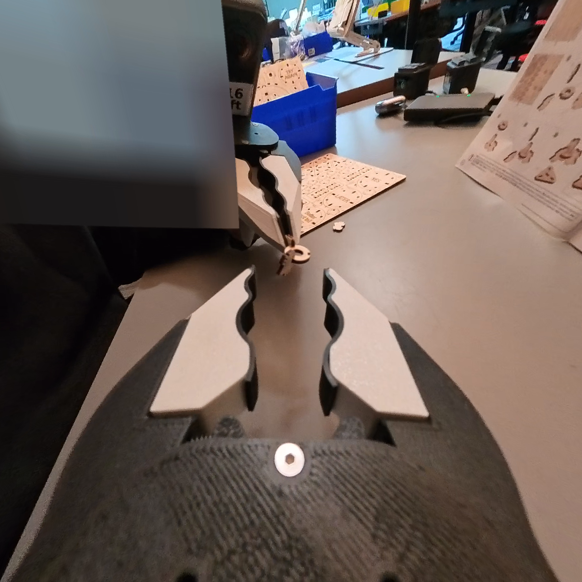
### Camera-to-point at (246,111) range?
A: 9.2 inches
B: 5.5 inches
A

### Camera-to-point at (5,323) range?
A: 3.5 inches
B: 7.8 inches
B

### Camera-to-point at (232,402) range?
A: 2.7 inches
B: 5.8 inches
C: 1.3 inches
D: 12.3 inches
A

### Camera-to-point at (551,18) range?
A: 43.5 inches
B: 26.0 inches
C: 9.3 inches
D: 15.5 inches
C

### Camera-to-point at (491,195) range?
A: 6.3 inches
B: 3.6 inches
C: 10.9 inches
C

